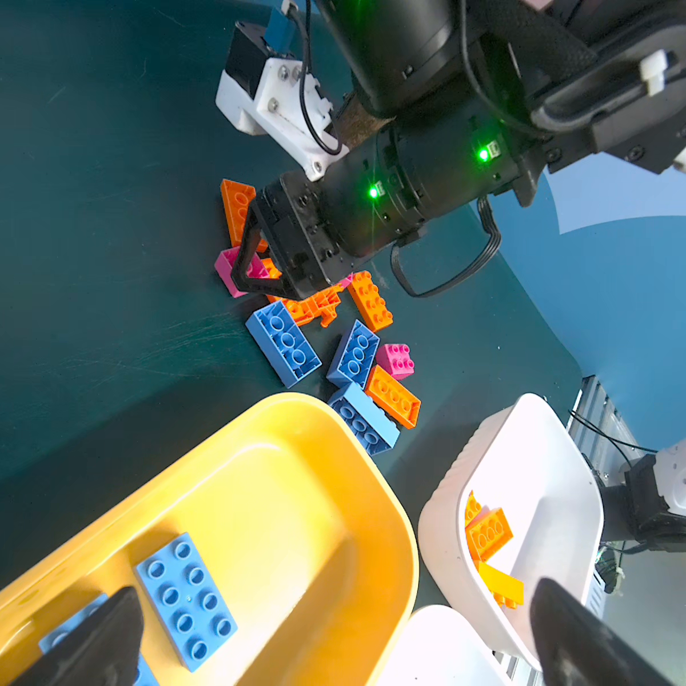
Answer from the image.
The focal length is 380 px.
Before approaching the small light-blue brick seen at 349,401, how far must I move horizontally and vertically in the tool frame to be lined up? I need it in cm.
It's 1.5 centimeters to the right and 7.8 centimeters down in the gripper's frame.

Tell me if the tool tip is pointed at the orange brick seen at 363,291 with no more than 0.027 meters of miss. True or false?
false

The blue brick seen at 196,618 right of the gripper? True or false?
false

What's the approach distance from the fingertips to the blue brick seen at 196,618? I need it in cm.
7.8 centimeters more.

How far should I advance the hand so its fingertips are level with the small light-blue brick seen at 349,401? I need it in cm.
22.0 centimeters ahead.

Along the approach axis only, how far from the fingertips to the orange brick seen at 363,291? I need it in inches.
13.3 inches.

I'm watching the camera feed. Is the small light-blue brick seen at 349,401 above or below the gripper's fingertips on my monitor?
The small light-blue brick seen at 349,401 appears above the gripper's fingertips in the picture.

